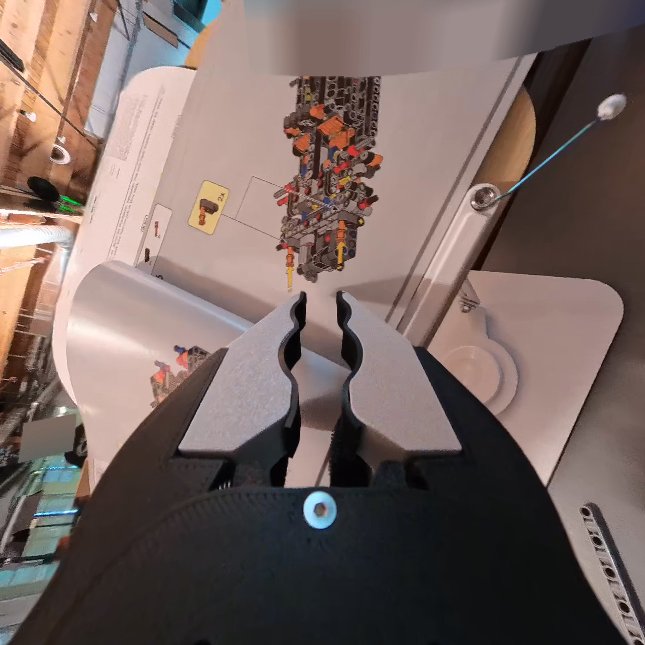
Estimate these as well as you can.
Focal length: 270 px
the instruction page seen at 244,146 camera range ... 7 inches
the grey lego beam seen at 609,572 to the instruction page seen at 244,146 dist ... 14 inches
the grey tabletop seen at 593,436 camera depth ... 8 inches
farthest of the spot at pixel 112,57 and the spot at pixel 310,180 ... The spot at pixel 112,57
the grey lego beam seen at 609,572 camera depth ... 7 inches
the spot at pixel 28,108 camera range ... 159 inches
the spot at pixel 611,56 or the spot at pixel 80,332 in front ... The spot at pixel 80,332
